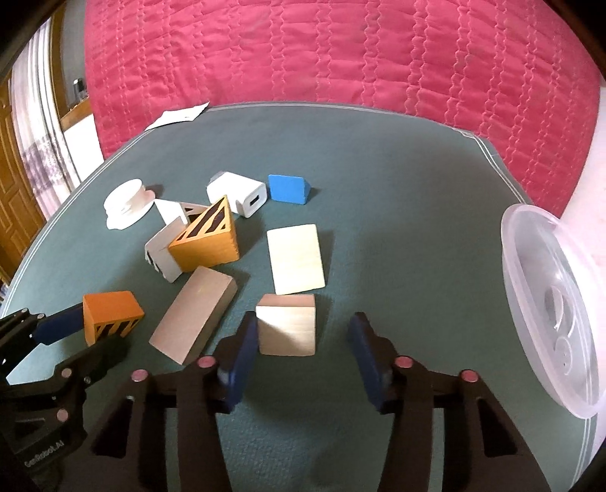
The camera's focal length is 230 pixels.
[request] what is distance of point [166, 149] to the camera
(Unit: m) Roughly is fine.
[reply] Roughly 0.30 m.
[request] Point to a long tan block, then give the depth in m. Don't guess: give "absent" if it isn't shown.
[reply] [193, 320], 0.11 m
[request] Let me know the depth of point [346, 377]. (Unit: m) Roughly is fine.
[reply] Roughly 0.11 m.
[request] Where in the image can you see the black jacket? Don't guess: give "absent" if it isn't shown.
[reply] absent
